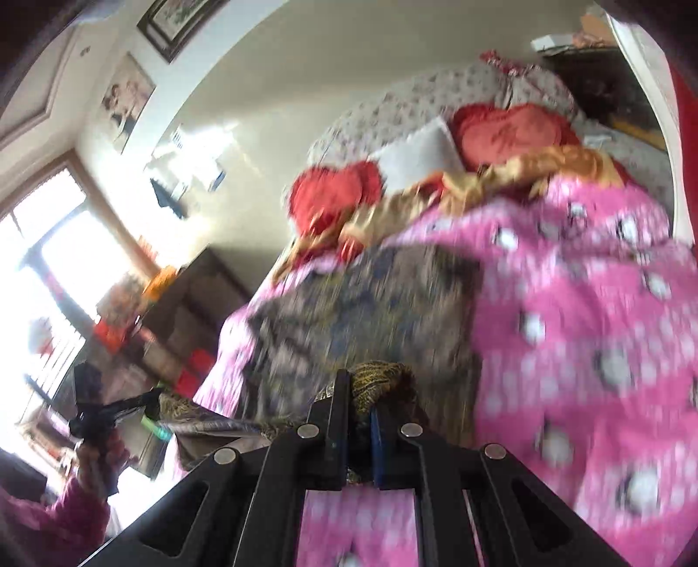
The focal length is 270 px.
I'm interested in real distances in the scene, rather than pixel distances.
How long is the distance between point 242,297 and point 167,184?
113.3cm

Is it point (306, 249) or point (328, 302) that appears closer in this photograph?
point (328, 302)

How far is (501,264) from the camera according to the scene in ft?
1.036

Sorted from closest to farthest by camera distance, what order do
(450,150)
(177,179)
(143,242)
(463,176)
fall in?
(463,176)
(450,150)
(177,179)
(143,242)

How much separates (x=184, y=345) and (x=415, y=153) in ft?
8.022

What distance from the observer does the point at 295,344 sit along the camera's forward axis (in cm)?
47.1

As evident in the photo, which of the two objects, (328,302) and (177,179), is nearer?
(328,302)

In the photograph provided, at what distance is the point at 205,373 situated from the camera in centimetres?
165.4

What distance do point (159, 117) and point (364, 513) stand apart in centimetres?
220.5

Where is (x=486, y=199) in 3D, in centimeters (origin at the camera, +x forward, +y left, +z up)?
(41.1, -24.2, 19.7)

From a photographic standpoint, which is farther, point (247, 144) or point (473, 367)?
point (247, 144)

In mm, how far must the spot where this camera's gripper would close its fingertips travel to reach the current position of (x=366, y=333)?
239

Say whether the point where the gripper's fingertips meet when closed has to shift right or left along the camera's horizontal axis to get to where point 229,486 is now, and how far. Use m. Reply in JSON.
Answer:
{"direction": "left", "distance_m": 0.033}

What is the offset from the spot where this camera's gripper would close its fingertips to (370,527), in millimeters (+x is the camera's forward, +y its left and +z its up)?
(61, -17, -167)

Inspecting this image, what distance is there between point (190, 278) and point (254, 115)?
119.2 cm

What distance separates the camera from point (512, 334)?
0.876ft

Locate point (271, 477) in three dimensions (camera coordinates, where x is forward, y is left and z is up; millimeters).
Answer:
(58, 21, -43)

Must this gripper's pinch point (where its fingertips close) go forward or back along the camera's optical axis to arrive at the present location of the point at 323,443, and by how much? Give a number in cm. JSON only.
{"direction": "back", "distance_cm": 5.3}

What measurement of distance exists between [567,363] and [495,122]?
85.0 centimetres

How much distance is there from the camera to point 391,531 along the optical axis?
179 mm

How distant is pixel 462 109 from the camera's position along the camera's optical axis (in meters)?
0.699

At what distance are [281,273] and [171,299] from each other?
134.6 centimetres

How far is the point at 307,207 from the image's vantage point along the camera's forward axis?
3.313 ft

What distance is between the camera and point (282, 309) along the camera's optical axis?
541 millimetres

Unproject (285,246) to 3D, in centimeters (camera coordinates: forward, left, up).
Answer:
(174.4, 44.0, 42.4)

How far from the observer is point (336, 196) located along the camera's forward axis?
2.957ft

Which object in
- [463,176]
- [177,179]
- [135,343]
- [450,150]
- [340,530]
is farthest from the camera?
[135,343]
